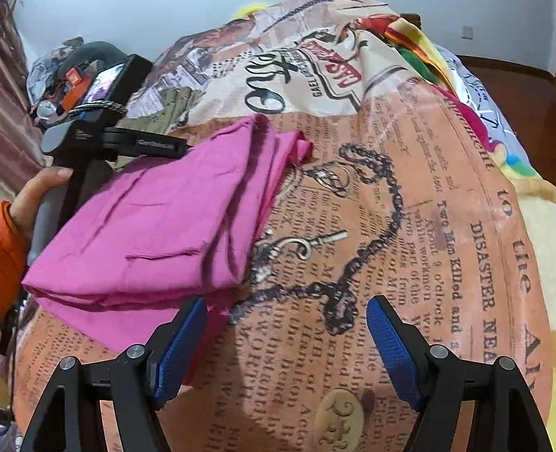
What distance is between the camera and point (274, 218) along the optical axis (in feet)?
0.59

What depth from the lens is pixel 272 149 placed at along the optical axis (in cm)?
21.7

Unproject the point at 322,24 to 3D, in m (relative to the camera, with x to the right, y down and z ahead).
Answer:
(0.094, -0.450, 0.439)

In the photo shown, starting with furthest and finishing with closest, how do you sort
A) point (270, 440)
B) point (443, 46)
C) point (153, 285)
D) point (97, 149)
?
point (443, 46)
point (97, 149)
point (153, 285)
point (270, 440)

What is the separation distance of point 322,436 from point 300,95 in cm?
35.3

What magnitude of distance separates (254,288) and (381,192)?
144 millimetres

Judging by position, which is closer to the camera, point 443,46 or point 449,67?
point 449,67

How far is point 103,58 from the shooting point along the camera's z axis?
1.09 metres

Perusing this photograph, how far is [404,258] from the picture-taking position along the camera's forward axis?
0.559 feet

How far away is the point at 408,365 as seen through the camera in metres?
0.07

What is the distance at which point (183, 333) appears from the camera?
0.09 m

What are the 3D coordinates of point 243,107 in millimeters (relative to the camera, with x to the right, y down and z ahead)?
(-47, -159, 318)

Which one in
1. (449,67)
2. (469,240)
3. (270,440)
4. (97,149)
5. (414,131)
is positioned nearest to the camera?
(270,440)

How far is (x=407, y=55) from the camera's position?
316 mm

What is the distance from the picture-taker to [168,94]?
468 mm

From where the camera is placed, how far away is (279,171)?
20.6 centimetres

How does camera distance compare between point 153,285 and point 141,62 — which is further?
point 141,62

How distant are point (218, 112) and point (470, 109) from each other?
318mm

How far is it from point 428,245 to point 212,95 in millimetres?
337

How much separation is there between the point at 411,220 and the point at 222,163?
0.16 m

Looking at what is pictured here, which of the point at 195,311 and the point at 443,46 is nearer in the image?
the point at 195,311

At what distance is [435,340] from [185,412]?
0.15 metres

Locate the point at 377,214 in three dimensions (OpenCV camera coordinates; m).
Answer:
(0.083, -0.010, 0.205)
